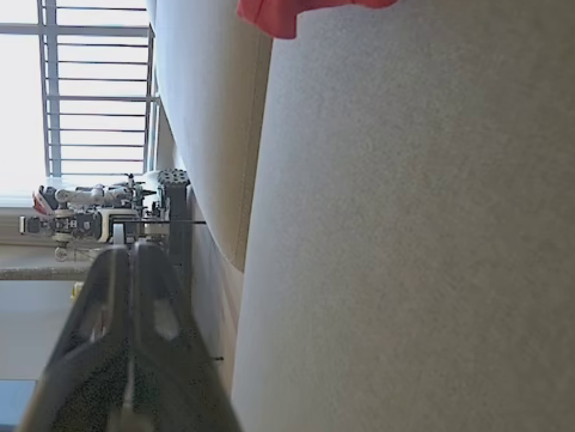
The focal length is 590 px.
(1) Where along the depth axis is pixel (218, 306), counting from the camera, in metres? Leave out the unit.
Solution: 2.609
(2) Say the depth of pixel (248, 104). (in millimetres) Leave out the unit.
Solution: 694
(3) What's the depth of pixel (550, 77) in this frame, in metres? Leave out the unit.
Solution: 0.181
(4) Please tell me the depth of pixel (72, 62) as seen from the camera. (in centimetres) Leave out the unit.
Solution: 402.8
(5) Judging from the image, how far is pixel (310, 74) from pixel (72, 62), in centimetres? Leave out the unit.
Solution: 412.7
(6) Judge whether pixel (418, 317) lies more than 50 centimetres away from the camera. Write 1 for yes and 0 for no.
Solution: 0
